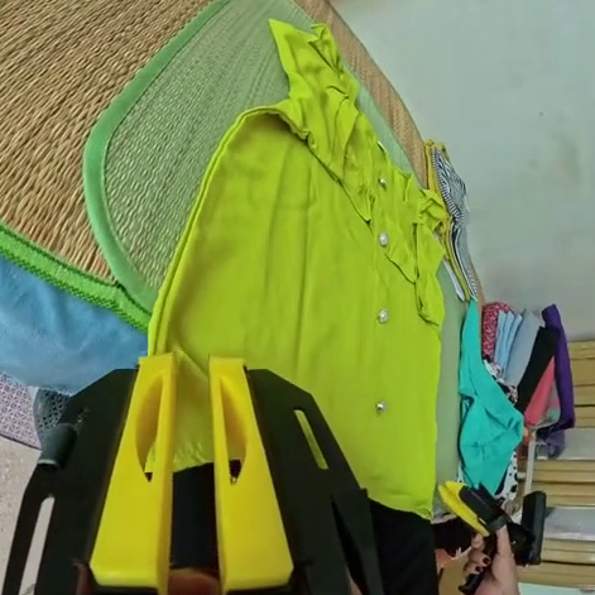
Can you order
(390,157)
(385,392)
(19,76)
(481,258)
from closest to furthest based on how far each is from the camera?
(19,76), (385,392), (390,157), (481,258)

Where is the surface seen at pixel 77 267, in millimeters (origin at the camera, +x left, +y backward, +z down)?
(126, -181, -23)

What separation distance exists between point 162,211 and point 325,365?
9.28 inches

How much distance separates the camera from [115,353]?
0.733 ft

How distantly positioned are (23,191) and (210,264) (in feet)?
0.469

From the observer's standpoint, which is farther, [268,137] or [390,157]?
[390,157]

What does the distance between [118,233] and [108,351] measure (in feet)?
0.277

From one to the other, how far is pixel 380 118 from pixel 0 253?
2.878 feet

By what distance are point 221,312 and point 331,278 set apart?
0.203 m

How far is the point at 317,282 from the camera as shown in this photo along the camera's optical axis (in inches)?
16.06

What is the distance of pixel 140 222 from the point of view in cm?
22.5

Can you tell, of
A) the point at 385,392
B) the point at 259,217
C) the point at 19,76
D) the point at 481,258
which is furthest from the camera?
the point at 481,258

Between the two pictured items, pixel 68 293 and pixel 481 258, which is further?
pixel 481 258

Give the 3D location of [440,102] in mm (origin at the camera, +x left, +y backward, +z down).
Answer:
(-488, -1063, -629)

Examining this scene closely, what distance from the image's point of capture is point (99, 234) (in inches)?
7.69

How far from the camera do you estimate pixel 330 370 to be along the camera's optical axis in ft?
1.297

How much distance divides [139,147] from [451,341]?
0.985 m

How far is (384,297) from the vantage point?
22.91 inches

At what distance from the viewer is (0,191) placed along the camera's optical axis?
15.0 cm

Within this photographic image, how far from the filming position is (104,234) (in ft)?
0.647

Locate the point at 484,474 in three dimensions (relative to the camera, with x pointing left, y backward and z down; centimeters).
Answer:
(-65.5, -102.2, 52.8)

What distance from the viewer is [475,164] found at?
123.0cm

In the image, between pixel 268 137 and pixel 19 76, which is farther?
pixel 268 137
